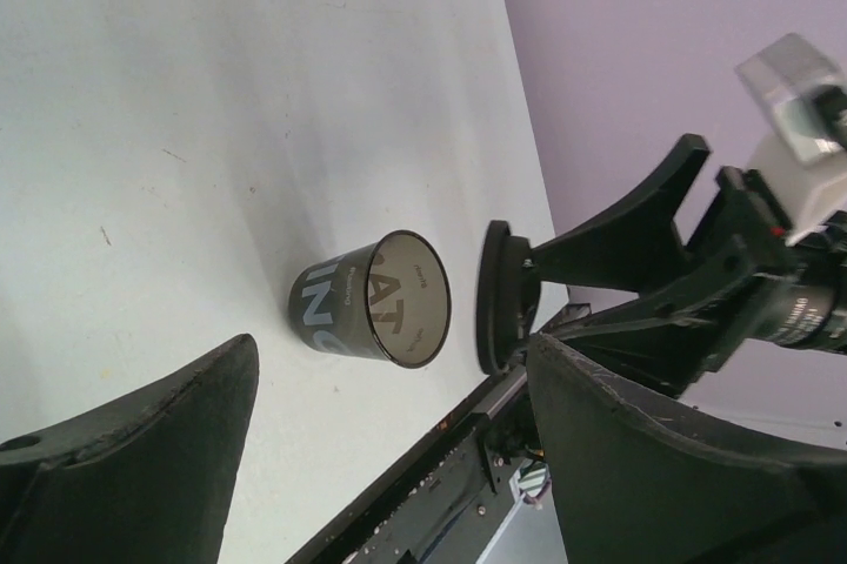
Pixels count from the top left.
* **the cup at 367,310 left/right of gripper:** left
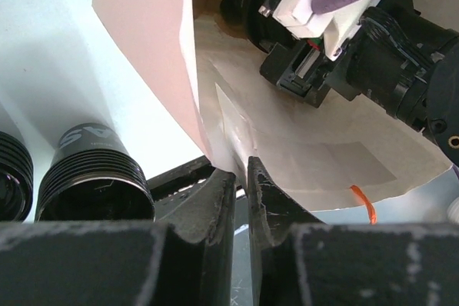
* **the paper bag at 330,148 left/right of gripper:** right
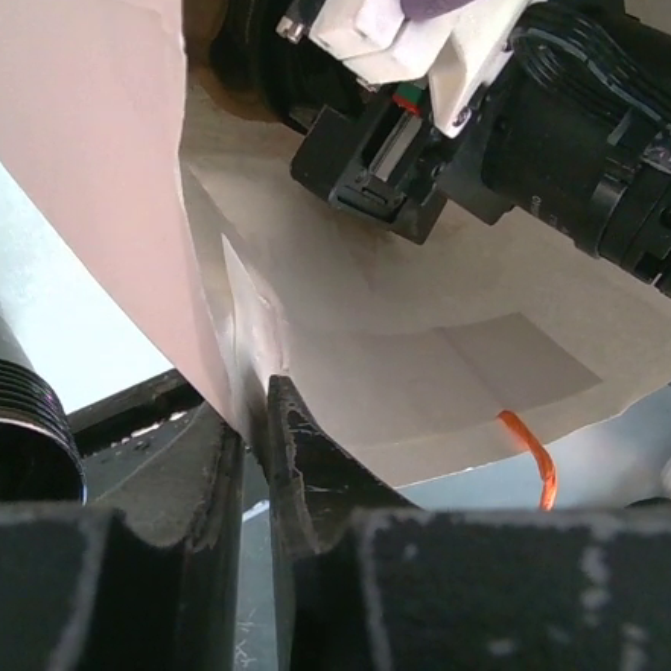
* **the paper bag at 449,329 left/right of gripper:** right
